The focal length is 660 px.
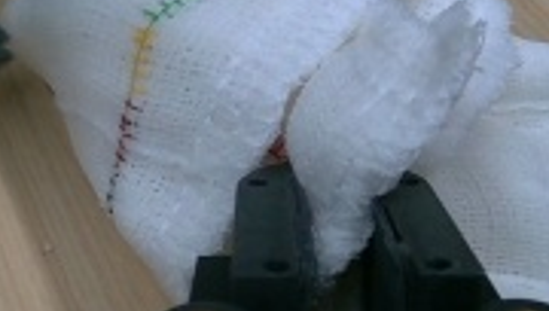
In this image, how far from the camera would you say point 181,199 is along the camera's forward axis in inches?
3.90

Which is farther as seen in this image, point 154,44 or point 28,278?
point 28,278

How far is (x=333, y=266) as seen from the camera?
9.2cm

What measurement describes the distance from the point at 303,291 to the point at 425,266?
0.014 meters

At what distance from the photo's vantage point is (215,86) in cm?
9.4

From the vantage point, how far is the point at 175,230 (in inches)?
3.90

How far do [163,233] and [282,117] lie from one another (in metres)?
0.025

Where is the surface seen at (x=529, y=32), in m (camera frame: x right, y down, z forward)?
(0.075, -0.036, 0.195)

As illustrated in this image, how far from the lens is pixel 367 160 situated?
0.289 ft

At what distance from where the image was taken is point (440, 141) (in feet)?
0.319

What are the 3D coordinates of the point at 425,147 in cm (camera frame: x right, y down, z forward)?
(2.2, -0.1, 9.7)

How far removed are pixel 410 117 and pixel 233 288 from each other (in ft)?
0.110

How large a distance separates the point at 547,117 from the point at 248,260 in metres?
0.064

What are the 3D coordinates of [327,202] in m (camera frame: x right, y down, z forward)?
(0.007, 0.007, 0.092)

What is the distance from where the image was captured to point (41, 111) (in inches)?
6.36

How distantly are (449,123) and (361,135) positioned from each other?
0.64 inches

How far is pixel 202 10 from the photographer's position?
0.315ft

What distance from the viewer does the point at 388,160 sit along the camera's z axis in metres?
0.088

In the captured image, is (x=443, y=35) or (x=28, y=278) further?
(x=28, y=278)
